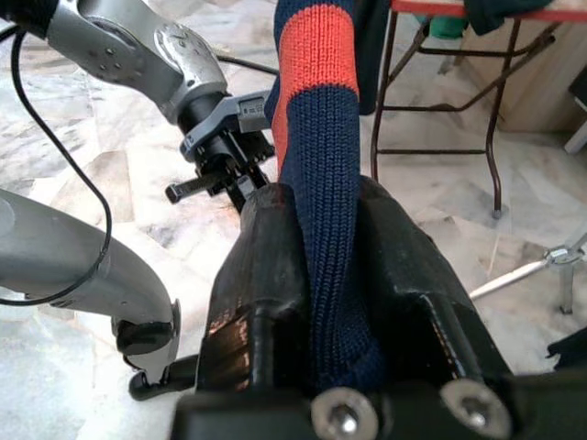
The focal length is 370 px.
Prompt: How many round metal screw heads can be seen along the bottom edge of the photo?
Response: There are two round metal screw heads.

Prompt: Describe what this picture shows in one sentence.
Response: A black gripper holds a navy and red knitted band above a marble-patterned floor, with a grey robot arm on the left and a metal-legged table or stool behind.

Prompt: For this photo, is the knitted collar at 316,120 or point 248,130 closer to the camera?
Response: The knitted collar at 316,120

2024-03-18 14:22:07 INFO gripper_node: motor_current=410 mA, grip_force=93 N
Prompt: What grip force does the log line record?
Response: The log line records a grip force of 93 N.

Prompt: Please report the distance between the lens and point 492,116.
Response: 112.9 centimeters

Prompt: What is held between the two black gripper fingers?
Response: A striped knitted fabric band

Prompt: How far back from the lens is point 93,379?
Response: 80.5 centimeters

